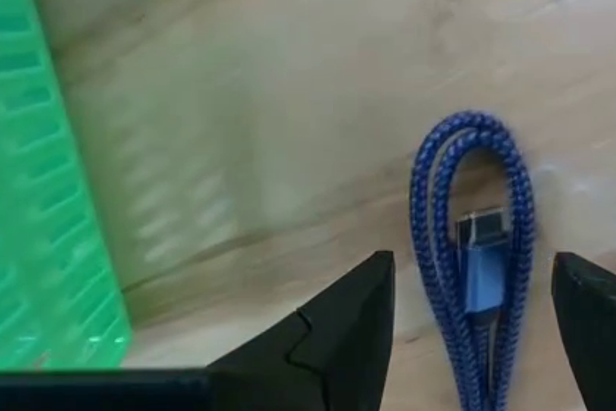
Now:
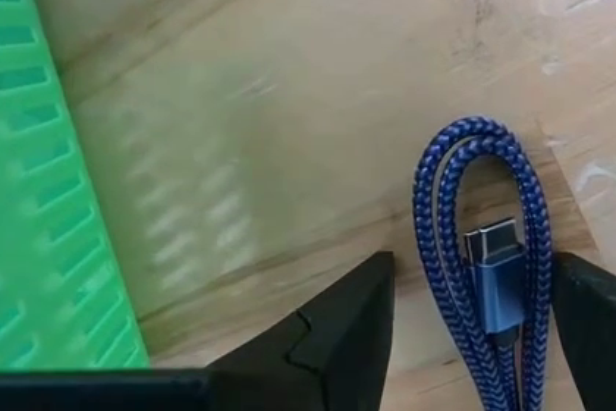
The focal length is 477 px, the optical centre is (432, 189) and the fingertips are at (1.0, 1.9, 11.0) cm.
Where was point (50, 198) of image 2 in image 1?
[43, 174]
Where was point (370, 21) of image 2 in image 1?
[341, 21]
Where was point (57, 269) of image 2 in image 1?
[47, 237]
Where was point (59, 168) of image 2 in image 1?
[50, 147]
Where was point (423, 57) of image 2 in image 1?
[388, 56]
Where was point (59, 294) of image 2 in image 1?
[48, 259]
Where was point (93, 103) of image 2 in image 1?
[85, 88]
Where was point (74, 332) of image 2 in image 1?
[61, 295]
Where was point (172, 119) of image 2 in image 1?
[158, 104]
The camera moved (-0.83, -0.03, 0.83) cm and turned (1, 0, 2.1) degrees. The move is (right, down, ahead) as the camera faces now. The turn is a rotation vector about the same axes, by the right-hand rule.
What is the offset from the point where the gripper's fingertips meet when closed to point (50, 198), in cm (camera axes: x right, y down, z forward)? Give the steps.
Same point in image 1: (43, 174)
Lens distortion: small
Corrected for the turn = (43, 174) rotated by (-1, 0, -2.1) degrees = (43, 197)
Parallax in x = 43 − 50 = -7 px, too small to triangulate
Estimated depth ≈ 9.0 cm
Right of the camera = (x − centre x) × depth ÷ focal length = (50 − 432) × 9.0 ÷ 477 = -7.2 cm
Down from the camera = (y − centre y) × depth ÷ focal length = (198 − 189) × 9.0 ÷ 477 = 0.2 cm
Offset = (right, down, depth) − fingertips = (-7.2, 0.2, 9.0) − (1.0, 1.9, 11.0) = (-8.2, -1.7, -2.0) cm
Between the fingers? no
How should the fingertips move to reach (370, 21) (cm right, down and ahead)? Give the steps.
Same point in image 1: (341, 21)
Lens distortion: small
Corrected for the turn = (341, 21) rotated by (-1, 0, -2.1) degrees = (336, 34)
Parallax in x = 336 − 370 = -34 px
Pixels from centre = 336 − 432 = -96 px
Depth = (focal length × move right − pixels from centre × move ahead) ÷ parallax = (477 × (-0.83) − (-96) × 0.83) ÷ (-34) = (-395.91 − (-79.68)) ÷ (-34) = -316.23 ÷ (-34) = 9.3 cm
Right of the camera = (x − centre x) × depth ÷ focal length = (370 − 432) × 9.3 ÷ 477 = -1.2 cm
Down from the camera = (y − centre y) × depth ÷ focal length = (21 − 189) × 9.3 ÷ 477 = -3.3 cm
Offset = (right, down, depth) − fingertips = (-1.2, -3.3, 9.3) − (1.0, 1.9, 11.0) = (-2.2, -5.2, -1.7) cm
Between the fingers? no
